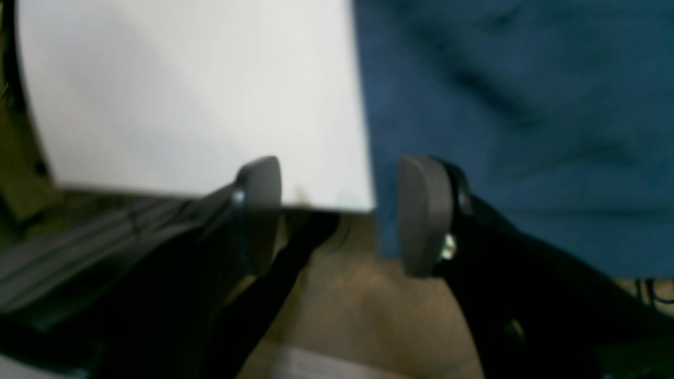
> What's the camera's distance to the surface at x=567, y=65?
The surface at x=567, y=65 sits about 107 millimetres away.
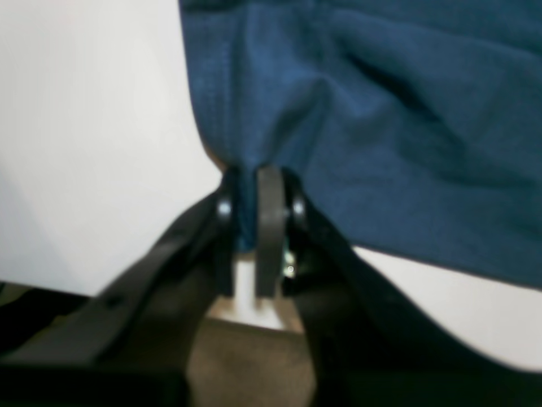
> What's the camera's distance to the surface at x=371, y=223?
The surface at x=371, y=223 sits about 116 millimetres away.
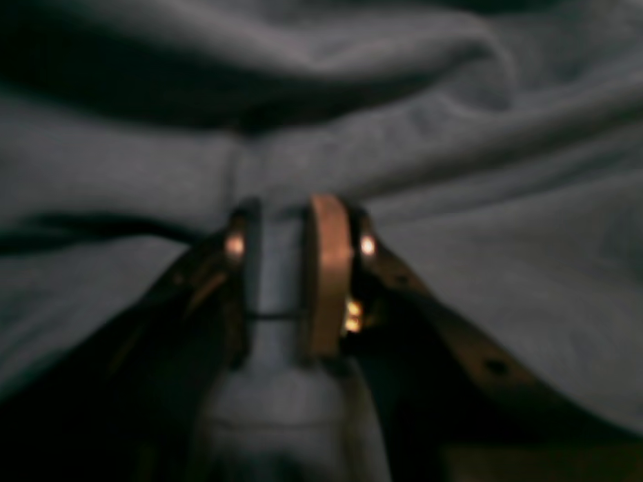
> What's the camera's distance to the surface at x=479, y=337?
The surface at x=479, y=337 sits about 71 millimetres away.
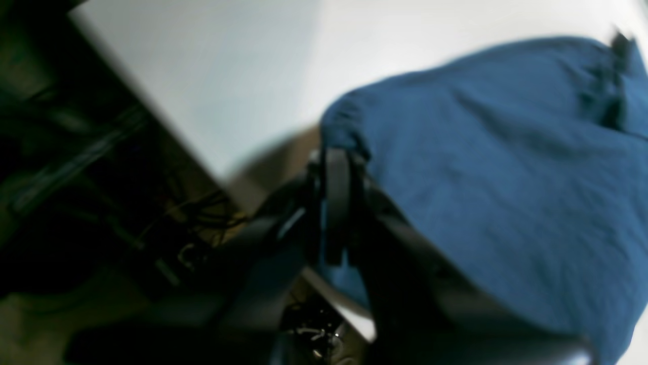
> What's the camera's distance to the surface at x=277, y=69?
The surface at x=277, y=69 sits about 185 millimetres away.
